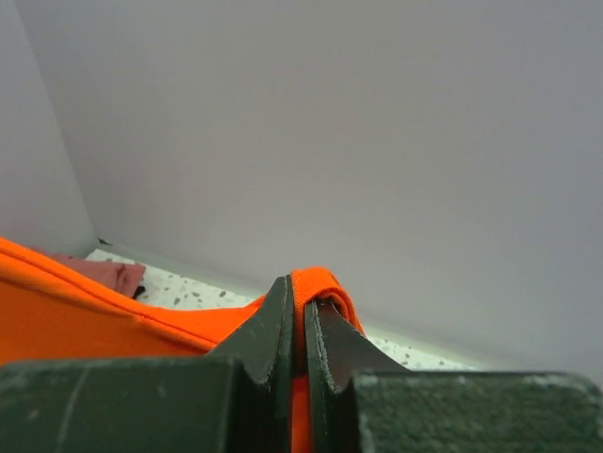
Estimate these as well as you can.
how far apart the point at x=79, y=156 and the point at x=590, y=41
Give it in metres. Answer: Somewhere around 0.975 m.
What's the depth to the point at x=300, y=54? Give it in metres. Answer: 0.643 m or so.
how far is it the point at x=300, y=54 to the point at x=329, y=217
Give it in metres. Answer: Approximately 0.291 m.
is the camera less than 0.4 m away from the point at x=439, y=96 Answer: Nope
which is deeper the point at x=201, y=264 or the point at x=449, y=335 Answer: My answer is the point at x=201, y=264.
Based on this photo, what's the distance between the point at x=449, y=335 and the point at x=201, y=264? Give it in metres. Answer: Approximately 0.579 m.
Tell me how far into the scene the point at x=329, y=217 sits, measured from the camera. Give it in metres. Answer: 0.790 m, roughly.
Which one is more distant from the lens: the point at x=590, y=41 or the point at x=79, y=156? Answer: Farther: the point at x=79, y=156
